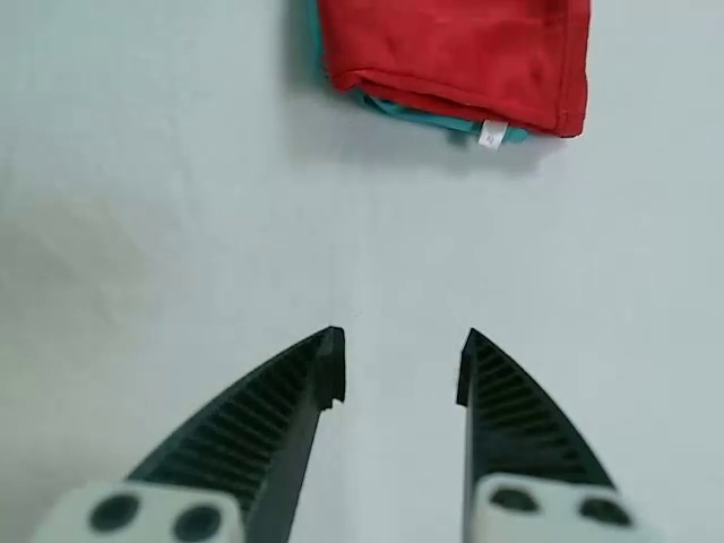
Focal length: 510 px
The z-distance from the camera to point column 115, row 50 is 29.0 cm.
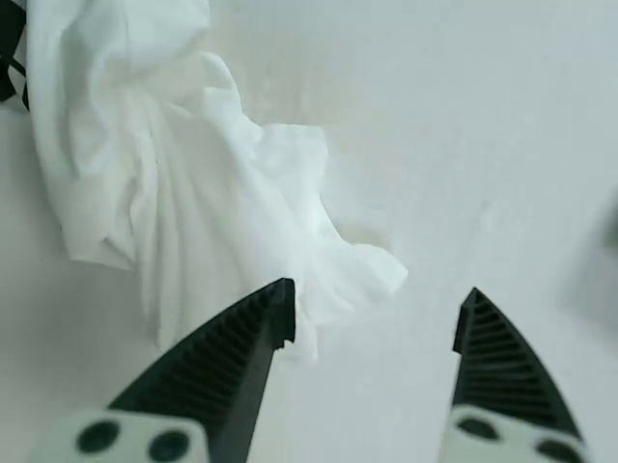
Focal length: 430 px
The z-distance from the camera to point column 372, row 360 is 23.7 cm.
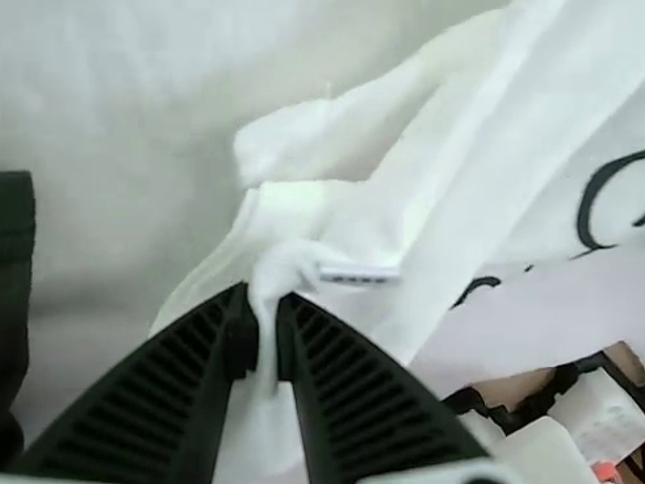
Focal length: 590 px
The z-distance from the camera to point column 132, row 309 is 15.4 cm.
